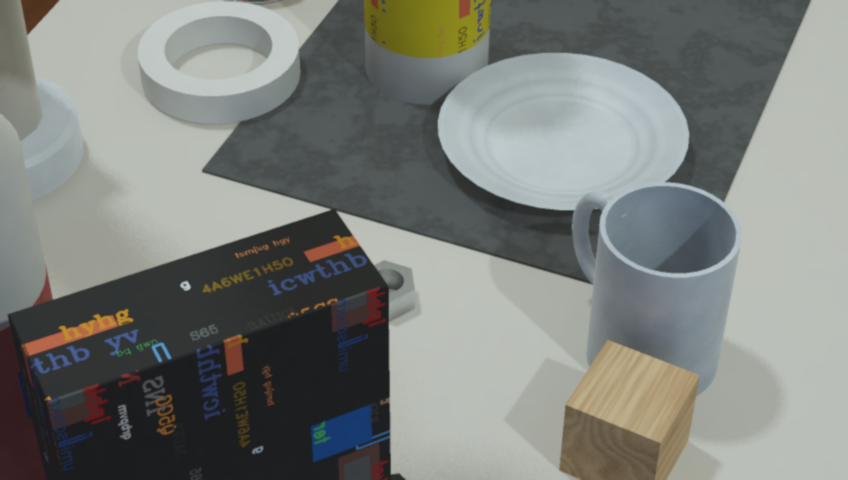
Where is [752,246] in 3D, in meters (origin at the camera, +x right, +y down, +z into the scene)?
(0.209, 0.004, 1.046)

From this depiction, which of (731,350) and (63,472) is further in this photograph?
(731,350)

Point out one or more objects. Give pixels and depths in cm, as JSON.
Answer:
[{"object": "mug", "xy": [655, 299], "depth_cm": 89.0}, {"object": "cube", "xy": [627, 417], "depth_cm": 86.7}]

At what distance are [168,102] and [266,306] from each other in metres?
0.446

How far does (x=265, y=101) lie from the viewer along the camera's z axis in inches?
44.62

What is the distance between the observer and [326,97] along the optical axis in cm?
115.3

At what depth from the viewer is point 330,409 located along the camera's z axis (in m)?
0.761

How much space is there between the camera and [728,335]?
98.8 centimetres

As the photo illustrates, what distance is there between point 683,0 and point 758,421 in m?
0.419

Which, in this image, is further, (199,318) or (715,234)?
(715,234)

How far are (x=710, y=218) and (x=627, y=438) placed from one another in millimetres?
146

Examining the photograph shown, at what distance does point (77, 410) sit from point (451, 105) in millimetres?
491

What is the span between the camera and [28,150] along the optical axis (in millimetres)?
1057

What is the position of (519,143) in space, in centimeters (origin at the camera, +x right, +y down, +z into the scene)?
(6.5, -6.5, 111.0)

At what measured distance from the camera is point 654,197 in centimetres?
93.7

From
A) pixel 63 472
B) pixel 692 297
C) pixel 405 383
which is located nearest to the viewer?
pixel 63 472

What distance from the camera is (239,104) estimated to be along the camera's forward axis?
3.685 ft

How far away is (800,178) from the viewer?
3.593 ft
